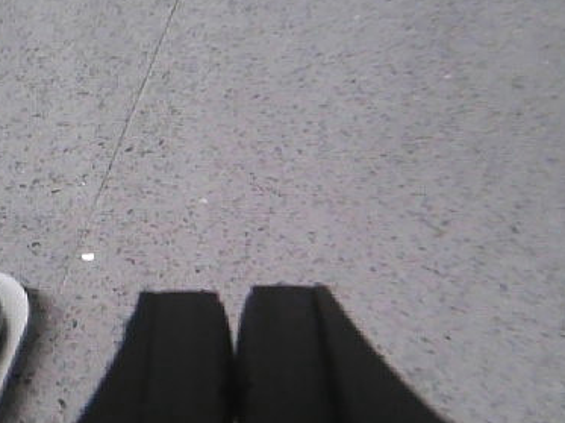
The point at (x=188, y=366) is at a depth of 9.0 cm.
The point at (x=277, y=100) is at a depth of 40.4 cm.
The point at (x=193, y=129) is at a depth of 38.5 cm.
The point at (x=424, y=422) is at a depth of 8.0 cm.
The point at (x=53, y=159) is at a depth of 36.2 cm.
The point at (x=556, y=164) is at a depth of 40.3 cm.
